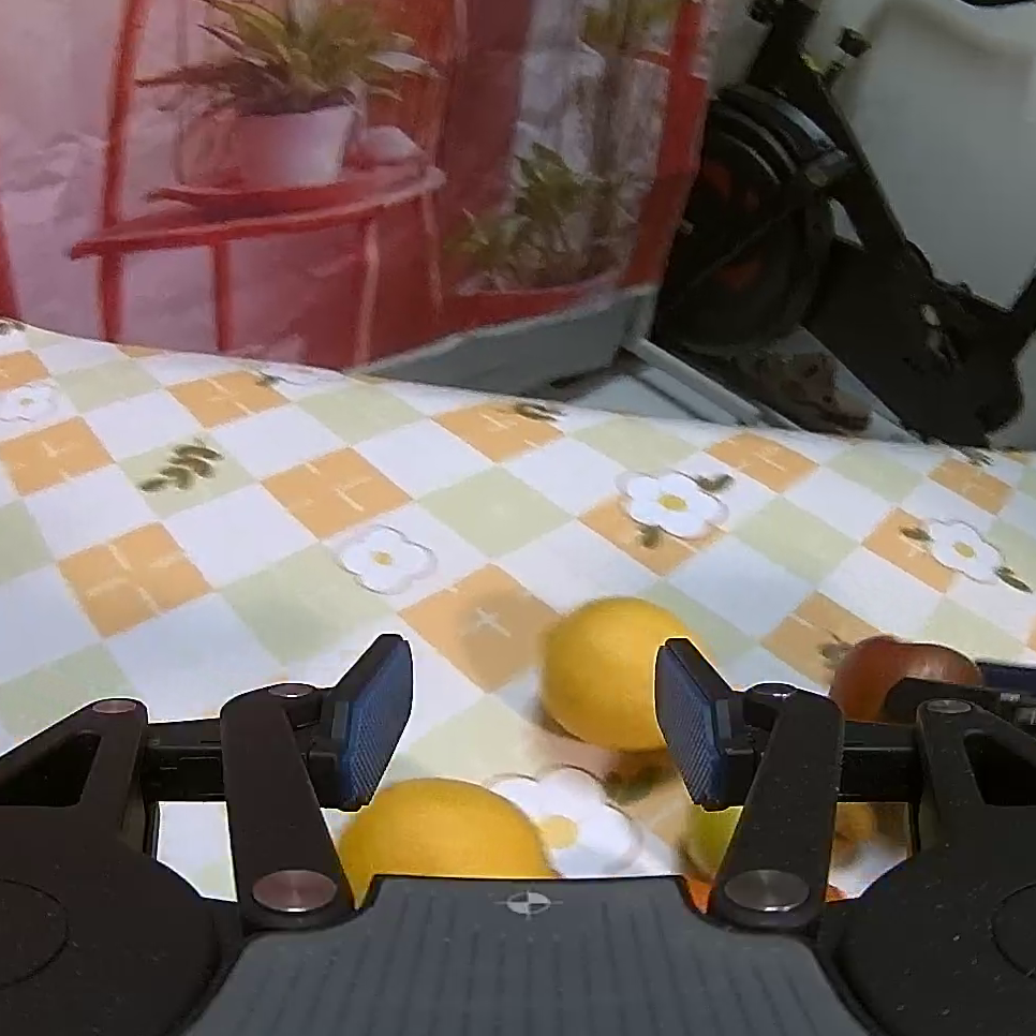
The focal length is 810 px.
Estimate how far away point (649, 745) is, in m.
0.275
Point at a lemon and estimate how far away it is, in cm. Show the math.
Pixel: (596, 667)
Endpoints: (592, 744), (626, 597)
Apparent span = √((626 − 592)² + (744 − 597)²) = 151 px
True span ≈ 5.4 cm
Depth = focal length × true span ÷ apparent span = 810 × 5.4 ÷ 151 = 29.0 cm
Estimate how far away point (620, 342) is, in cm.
140.5
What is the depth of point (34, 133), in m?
0.575
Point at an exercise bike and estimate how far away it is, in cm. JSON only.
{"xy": [763, 265], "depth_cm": 133.1}
